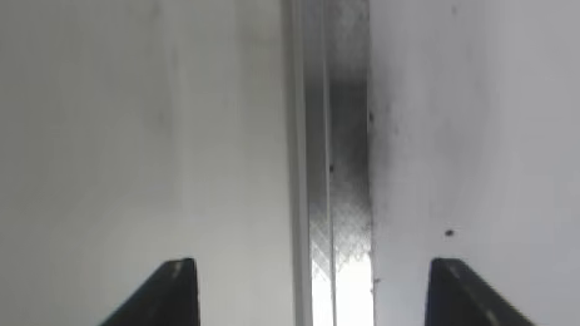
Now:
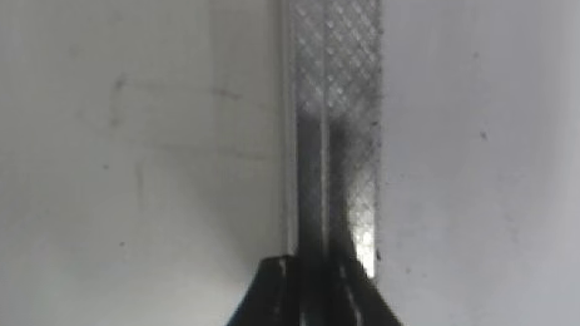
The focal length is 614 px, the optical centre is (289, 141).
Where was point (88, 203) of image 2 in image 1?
[128, 69]
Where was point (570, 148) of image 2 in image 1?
[517, 28]
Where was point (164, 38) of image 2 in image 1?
out of view
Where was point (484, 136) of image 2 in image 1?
[445, 16]
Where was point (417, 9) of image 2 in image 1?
out of view
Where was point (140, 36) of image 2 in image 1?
out of view
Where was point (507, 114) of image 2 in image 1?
out of view
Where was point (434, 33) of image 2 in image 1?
out of view
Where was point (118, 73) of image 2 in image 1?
out of view
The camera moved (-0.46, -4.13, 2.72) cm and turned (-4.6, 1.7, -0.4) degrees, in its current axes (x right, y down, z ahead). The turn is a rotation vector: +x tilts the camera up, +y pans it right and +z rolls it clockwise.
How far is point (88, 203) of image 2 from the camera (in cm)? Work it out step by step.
In image 1: (128, 69)
Lens distortion: small
Without the rotation = (128, 69) rotated by (4.6, -1.7, 0.4) degrees = (107, 16)
Disparity in y = 16 − 203 = -187 px
Pixels from centre = 16 − 141 = -125 px
Depth = (focal length × move down − pixels from centre × move ahead) ÷ disparity = (614 × (-4.13) − (-125) × 2.72) ÷ (-187) = (-2535.82 − (-340)) ÷ (-187) = -2195.82 ÷ (-187) = 11.7 cm
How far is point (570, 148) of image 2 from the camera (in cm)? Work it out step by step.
In image 1: (517, 28)
Lens distortion: small
Without the rotation = (517, 28) rotated by (4.6, -1.7, 0.4) degrees = (501, -21)
Disparity in y = -21 − 148 = -169 px
Pixels from centre = -21 − 141 = -162 px
Depth = (focal length × move down − pixels from centre × move ahead) ÷ disparity = (614 × (-4.13) − (-162) × 2.72) ÷ (-169) = (-2535.82 − (-440.64)) ÷ (-169) = -2095.18 ÷ (-169) = 12.4 cm
